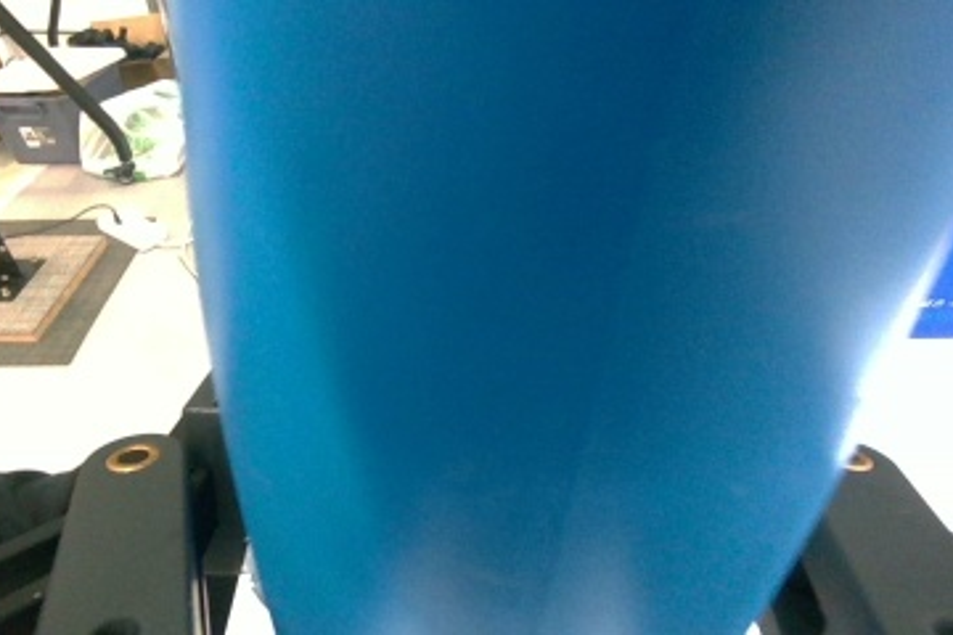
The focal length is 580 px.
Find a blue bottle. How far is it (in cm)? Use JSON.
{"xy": [573, 215], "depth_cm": 3.7}
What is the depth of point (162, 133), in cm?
207.5
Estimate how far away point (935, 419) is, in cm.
28.5
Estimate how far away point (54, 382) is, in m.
1.252
